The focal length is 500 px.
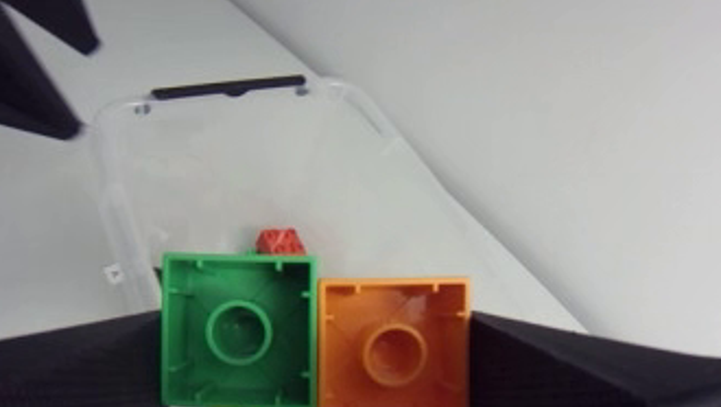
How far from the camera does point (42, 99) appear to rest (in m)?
0.164

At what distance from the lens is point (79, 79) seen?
519mm

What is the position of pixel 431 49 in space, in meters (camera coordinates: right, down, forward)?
(0.083, -0.177, 0.551)

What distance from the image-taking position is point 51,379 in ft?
0.177

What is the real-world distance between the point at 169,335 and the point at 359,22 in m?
0.577

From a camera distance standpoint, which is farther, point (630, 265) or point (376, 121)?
point (630, 265)

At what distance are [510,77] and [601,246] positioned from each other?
0.204 metres

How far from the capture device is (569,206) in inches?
19.78

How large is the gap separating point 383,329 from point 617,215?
448mm

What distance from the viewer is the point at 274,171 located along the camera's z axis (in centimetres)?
36.7

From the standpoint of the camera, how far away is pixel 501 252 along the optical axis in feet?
1.806

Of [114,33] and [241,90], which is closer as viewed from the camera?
[241,90]

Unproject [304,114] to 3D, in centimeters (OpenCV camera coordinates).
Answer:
(-3.9, -6.2, 34.4)

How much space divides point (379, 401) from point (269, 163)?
0.277m

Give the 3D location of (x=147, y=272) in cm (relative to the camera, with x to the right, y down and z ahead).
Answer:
(-9.2, 3.0, 20.1)

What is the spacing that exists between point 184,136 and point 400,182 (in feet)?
0.467

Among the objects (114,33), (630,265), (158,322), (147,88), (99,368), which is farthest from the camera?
(114,33)

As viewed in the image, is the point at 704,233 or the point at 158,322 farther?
the point at 704,233

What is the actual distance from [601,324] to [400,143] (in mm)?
367

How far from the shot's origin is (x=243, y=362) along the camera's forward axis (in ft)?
0.311

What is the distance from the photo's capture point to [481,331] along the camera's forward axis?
0.315ft

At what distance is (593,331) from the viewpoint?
1.735 feet

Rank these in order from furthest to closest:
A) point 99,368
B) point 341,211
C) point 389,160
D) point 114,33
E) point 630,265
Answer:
point 114,33, point 630,265, point 341,211, point 389,160, point 99,368
